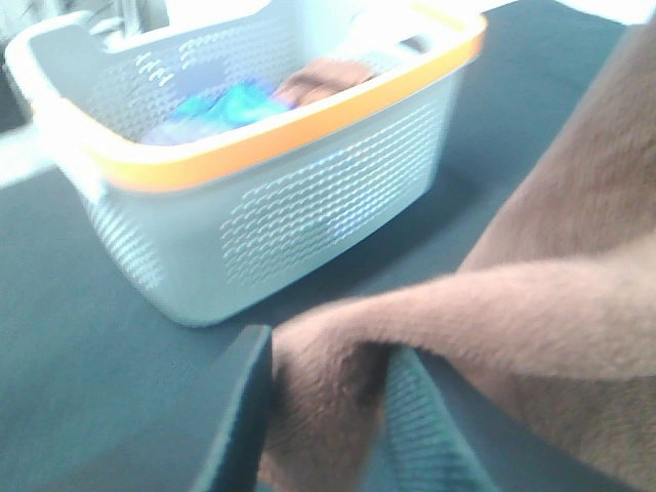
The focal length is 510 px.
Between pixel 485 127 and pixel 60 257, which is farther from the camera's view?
pixel 485 127

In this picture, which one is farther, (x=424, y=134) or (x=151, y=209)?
(x=424, y=134)

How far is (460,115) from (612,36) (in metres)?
0.364

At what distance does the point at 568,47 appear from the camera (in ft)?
2.537

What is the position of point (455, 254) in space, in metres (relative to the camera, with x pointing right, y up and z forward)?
(0.118, -0.025, 0.475)

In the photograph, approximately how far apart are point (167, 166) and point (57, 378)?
188 millimetres

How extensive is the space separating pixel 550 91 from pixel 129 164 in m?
0.569

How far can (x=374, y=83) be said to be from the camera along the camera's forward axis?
0.385 metres

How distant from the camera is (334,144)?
0.389 metres

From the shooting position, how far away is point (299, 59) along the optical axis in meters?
0.642

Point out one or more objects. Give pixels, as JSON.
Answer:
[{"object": "towel", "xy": [533, 319]}]

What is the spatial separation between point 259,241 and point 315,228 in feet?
0.185

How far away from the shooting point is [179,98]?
1.831 ft

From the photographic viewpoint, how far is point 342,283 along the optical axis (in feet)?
1.491

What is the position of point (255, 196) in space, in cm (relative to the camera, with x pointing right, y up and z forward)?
(-5.2, 2.3, 36.5)

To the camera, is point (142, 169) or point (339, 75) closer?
point (142, 169)

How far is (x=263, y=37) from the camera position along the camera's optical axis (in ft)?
1.937

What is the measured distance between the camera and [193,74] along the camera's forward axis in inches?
21.82
